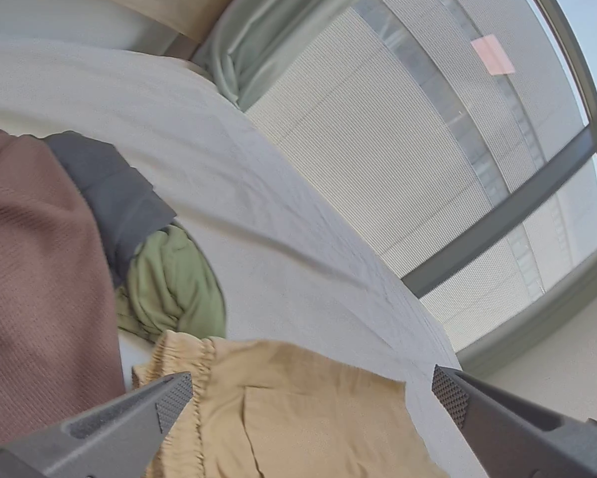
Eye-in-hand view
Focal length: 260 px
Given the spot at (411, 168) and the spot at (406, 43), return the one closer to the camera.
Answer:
I'd say the spot at (406, 43).
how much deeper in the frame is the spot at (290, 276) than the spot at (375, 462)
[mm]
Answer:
170 millimetres farther.
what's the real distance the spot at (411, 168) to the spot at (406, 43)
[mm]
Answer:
I get 588 millimetres.
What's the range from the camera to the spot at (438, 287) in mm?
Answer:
1375 millimetres or so.
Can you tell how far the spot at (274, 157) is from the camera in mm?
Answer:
About 880 millimetres from the camera.
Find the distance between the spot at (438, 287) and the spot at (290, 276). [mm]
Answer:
Looks like 1282 millimetres.
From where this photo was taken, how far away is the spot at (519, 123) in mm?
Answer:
I'd estimate 1033 millimetres.
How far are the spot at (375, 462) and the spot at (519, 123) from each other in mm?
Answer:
That's roughly 1613 millimetres.
